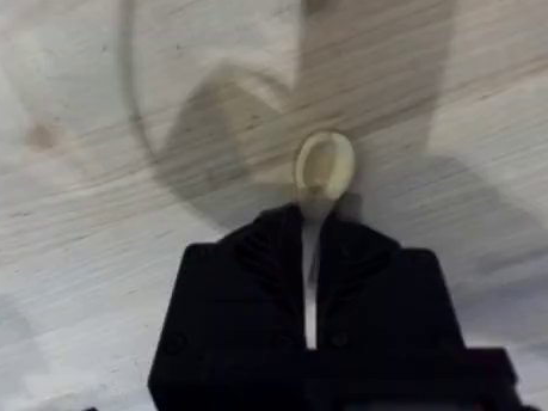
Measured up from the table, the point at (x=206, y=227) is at 0cm.
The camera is 18cm above the table.
